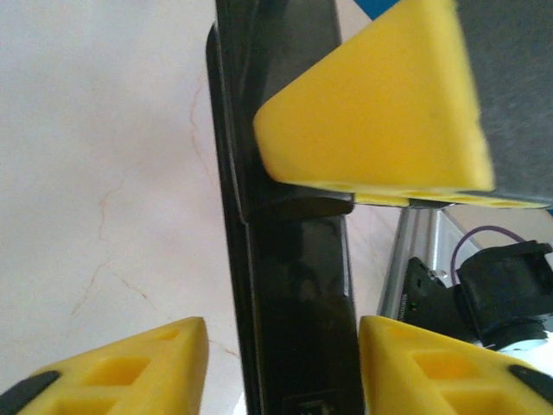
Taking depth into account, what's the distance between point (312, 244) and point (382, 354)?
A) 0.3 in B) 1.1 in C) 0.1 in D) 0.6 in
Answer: B
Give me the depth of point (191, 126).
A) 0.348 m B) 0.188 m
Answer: A
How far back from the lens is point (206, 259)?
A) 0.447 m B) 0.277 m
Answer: B
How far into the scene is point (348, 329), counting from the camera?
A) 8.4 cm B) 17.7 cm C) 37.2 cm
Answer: A
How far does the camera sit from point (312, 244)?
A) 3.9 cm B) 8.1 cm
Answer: B
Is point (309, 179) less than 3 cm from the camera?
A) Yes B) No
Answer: B
